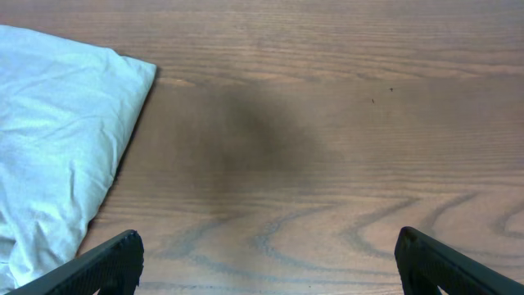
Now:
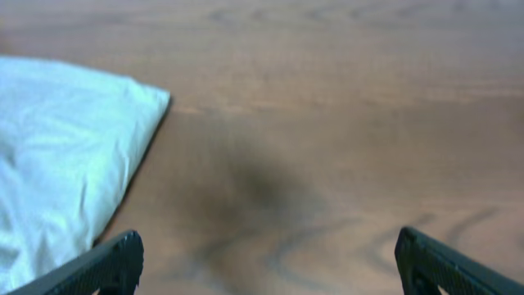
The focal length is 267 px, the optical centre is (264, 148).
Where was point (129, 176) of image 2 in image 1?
[118, 158]
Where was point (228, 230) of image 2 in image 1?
[219, 211]
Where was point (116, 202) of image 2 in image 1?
[107, 186]
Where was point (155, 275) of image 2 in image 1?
[150, 254]
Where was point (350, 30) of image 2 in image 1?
out of view
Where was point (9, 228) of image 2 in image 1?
[2, 219]
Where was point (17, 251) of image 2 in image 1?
[14, 240]
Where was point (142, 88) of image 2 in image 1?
[125, 59]
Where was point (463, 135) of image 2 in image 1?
[458, 116]
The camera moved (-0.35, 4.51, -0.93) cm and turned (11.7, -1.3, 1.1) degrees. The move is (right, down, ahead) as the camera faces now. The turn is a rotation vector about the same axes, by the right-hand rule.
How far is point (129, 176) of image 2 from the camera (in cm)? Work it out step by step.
Match in image 1: (118, 158)
Lens distortion: small
With the camera's turn undone = (118, 158) rotated by (-11.7, 1.3, -1.1) degrees = (122, 216)
Parallax in y = 216 − 176 = 40 px
Pixels from centre = 216 − 148 = 68 px
Depth = (focal length × move down − pixels from centre × move ahead) / parallax = (267 × 4.51 − 68 × (-0.93)) / 40 = (1204.17 − (-63.24)) / 40 = 1267.41 / 40 = 31.7 cm
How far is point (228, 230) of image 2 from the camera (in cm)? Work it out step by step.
Match in image 1: (219, 211)
Lens distortion: small
With the camera's turn undone = (219, 211) rotated by (-11.7, 1.3, -1.1) degrees = (224, 273)
Parallax in y = 273 − 230 = 43 px
Pixels from centre = 273 − 148 = 125 px
Depth = (focal length × move down − pixels from centre × move ahead) / parallax = (267 × 4.51 − 125 × (-0.93)) / 43 = (1204.17 − (-116.25)) / 43 = 1320.42 / 43 = 30.7 cm
